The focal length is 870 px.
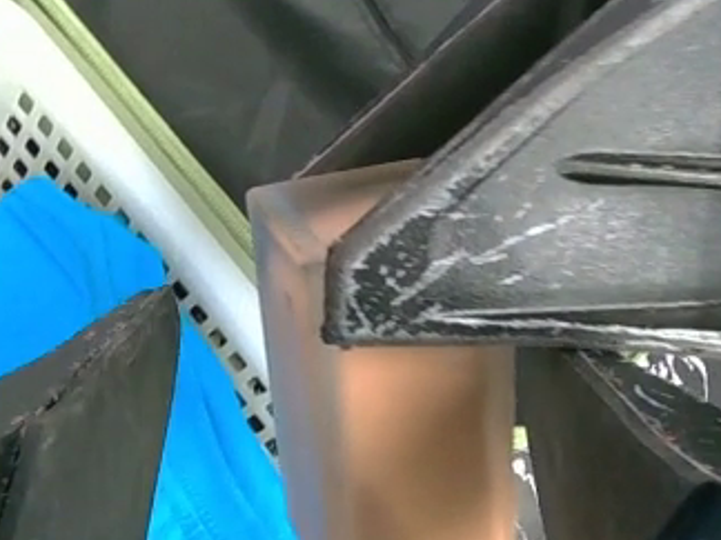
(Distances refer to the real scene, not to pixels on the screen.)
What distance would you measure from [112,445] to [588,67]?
0.08m

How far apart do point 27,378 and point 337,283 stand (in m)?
0.04

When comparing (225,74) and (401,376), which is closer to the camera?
(401,376)

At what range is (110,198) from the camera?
0.29m

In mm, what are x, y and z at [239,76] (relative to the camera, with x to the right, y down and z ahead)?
(-59, -95, 420)

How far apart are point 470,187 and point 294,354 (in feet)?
0.12

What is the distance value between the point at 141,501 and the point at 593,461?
64 millimetres

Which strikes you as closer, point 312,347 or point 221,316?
point 312,347

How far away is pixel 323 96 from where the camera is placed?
436 mm

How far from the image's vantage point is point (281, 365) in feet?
0.45

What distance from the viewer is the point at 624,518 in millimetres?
95

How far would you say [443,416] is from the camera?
12.7 cm

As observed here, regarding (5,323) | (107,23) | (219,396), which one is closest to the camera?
(5,323)

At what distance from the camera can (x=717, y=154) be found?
0.389 feet

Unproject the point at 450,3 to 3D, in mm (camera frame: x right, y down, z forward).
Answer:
(53, -157, 500)

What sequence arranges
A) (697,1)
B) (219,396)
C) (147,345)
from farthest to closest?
(219,396), (147,345), (697,1)

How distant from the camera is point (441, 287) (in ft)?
0.37

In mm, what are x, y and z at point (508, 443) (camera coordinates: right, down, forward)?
(23, 26, 134)

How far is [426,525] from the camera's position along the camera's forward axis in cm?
13.3

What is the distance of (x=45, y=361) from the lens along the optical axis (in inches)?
4.25

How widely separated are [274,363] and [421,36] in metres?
0.38

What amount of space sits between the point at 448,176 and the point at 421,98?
0.04 metres
